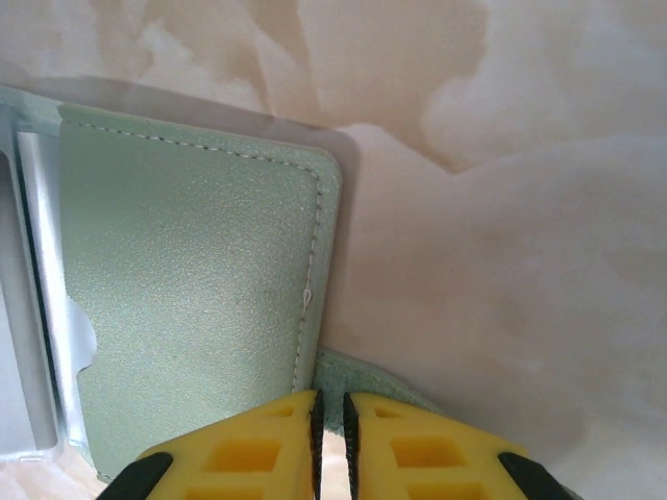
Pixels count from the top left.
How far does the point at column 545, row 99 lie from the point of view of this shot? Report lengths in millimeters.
61
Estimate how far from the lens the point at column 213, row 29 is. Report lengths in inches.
2.9
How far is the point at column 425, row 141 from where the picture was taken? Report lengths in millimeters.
69
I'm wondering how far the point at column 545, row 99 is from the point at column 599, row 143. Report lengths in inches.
0.4
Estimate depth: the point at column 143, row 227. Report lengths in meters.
0.087
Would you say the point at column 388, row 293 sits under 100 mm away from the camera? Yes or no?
Yes
